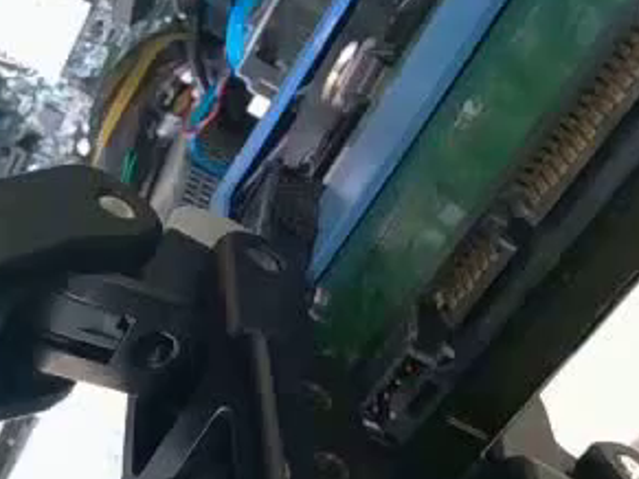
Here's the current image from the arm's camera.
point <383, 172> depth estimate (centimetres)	12.8
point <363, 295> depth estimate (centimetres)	12.0
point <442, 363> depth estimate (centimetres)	10.3
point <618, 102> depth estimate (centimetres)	9.2
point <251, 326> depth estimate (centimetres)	9.8
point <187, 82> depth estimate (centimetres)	39.1
